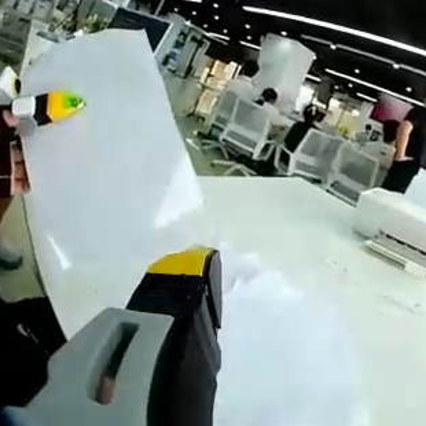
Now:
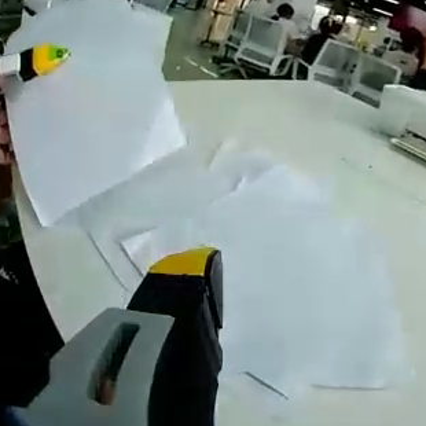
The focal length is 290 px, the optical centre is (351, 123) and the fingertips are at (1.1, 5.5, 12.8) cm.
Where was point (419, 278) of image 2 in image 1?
[384, 364]
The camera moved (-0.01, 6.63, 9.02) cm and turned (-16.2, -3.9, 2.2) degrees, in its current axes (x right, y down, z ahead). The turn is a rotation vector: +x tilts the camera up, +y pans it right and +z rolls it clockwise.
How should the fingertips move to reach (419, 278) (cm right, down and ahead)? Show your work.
In image 1: (384, 364)
Lens distortion: too large to triangulate
Estimated depth ≈ 32.4 cm
Right of the camera ≈ 8.7 cm
Down from the camera ≈ 19.7 cm
From the fingertips = (right, down, depth) − fingertips = (8.7, 19.7, 32.4) − (1.1, 5.5, 12.8) = (7.6, 14.2, 19.6) cm
Would closing now pinch that exact spot? no
